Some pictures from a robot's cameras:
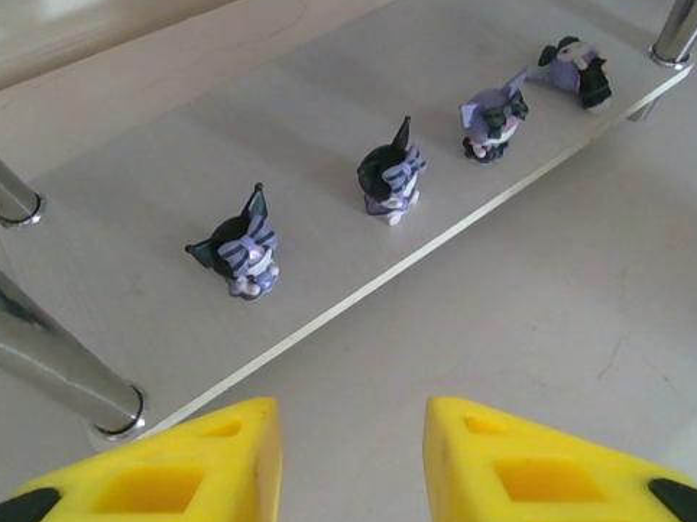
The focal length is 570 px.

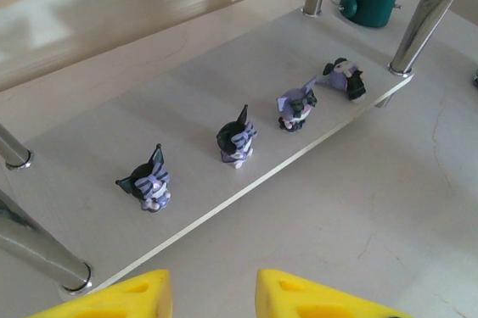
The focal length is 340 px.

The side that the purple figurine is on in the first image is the left.
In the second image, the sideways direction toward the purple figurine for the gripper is left.
